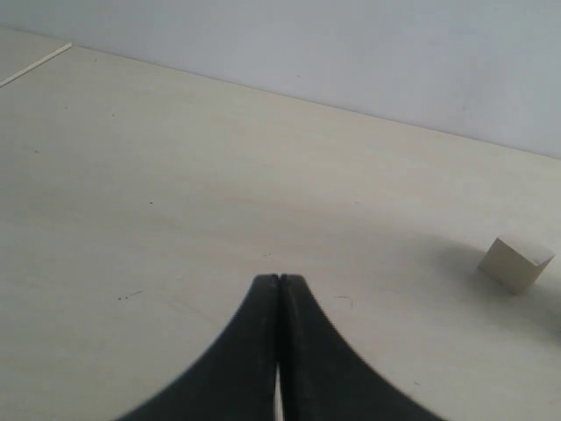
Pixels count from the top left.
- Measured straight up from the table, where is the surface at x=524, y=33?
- 16.0 centimeters
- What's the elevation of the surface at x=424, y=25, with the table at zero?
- 14.4 centimeters
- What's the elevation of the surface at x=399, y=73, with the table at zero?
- 7.3 centimeters
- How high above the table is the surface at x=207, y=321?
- 0.0 centimeters
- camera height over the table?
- 27.2 centimeters
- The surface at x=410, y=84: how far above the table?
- 6.1 centimeters
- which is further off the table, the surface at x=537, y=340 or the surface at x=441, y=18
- the surface at x=441, y=18
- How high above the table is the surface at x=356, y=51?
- 9.0 centimeters
